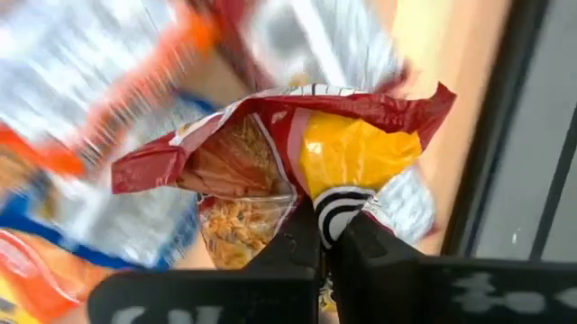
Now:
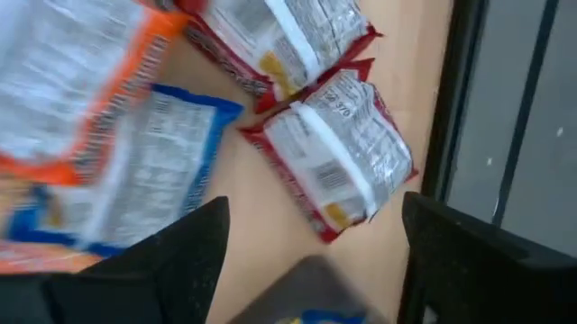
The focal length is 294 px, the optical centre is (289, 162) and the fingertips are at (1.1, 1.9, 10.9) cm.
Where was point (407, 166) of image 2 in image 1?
[429, 220]
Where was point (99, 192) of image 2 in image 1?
[96, 191]
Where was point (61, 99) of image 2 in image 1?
[83, 84]
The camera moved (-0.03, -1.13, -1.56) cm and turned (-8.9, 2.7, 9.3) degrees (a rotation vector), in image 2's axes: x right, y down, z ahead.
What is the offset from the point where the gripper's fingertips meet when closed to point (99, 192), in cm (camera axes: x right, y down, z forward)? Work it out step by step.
Same point in image 1: (96, 191)
Lens distortion: small
Corrected for the turn = (96, 191) rotated by (8.9, -2.7, -9.3) degrees = (82, 178)
Shift in x = 82 − 99 = -17 px
Pixels from centre = 82 − 289 = -207 px
Depth = (focal length × move right − pixels from centre × move ahead) / shift = (294 × (-0.03) − (-207) × (-1.56)) / (-17) = (-8.82 − 322.92) / (-17) = -331.74 / (-17) = 19.5 cm
Right of the camera = (x − centre x) × depth / focal length = (99 − 289) × 19.5 / 294 = -12.6 cm
Down from the camera = (y − centre y) × depth / focal length = (192 − 162) × 19.5 / 294 = 2.0 cm
Offset = (right, down, depth) − fingertips = (-12.6, 2.0, 19.5) − (1.1, 1.9, 10.9) = (-13.7, 0.1, 8.6) cm
Between the fingers? no
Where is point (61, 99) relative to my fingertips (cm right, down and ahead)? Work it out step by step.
Same point in image 1: (83, 84)
Lens distortion: small
Corrected for the turn = (83, 84) rotated by (8.9, -2.7, -9.3) degrees = (36, 68)
Shift in y = 68 − 99 = -31 px
Pixels from centre = 68 − 162 = -94 px
Depth = (focal length × move down − pixels from centre × move ahead) / shift = (294 × (-1.13) − (-94) × (-1.56)) / (-31) = (-332.22 − 146.64) / (-31) = -478.86 / (-31) = 15.4 cm
Right of the camera ≈ -12.1 cm
Down from the camera ≈ -3.4 cm
Offset = (right, down, depth) − fingertips = (-12.1, -3.4, 15.4) − (1.1, 1.9, 10.9) = (-13.2, -5.3, 4.5) cm
Between the fingers? no
